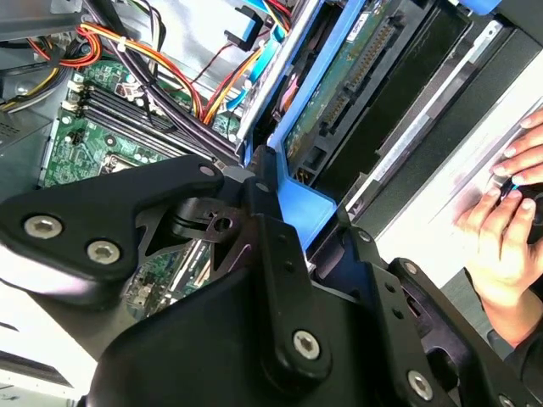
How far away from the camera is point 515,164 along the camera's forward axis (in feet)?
1.180

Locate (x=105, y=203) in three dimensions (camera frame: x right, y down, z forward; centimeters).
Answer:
(-3.8, 0.0, 7.7)

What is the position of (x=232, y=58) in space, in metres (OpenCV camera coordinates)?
(-0.036, -0.136, 0.316)

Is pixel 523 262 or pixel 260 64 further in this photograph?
pixel 523 262

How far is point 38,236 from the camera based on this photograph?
62 millimetres

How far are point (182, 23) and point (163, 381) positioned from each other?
12.46 inches

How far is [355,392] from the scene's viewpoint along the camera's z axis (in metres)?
0.068

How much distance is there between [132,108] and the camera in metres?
0.315

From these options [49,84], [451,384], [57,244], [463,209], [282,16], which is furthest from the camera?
[463,209]

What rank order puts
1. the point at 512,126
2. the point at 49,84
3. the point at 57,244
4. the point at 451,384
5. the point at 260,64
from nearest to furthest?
the point at 57,244, the point at 451,384, the point at 260,64, the point at 49,84, the point at 512,126

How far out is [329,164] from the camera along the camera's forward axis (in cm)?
13.8

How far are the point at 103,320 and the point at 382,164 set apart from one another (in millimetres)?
166

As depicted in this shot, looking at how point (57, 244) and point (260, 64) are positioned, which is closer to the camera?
point (57, 244)

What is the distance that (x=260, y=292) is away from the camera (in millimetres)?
76

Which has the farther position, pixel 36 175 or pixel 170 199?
pixel 36 175

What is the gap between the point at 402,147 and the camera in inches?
7.36

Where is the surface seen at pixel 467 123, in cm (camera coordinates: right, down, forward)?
(10.3, -4.1, 17.4)

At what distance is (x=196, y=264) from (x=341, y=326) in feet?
0.879

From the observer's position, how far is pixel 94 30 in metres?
0.213

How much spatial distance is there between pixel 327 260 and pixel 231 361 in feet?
0.230

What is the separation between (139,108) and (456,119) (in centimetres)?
26.5

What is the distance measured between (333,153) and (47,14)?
0.753 feet

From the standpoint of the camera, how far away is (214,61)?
317 millimetres
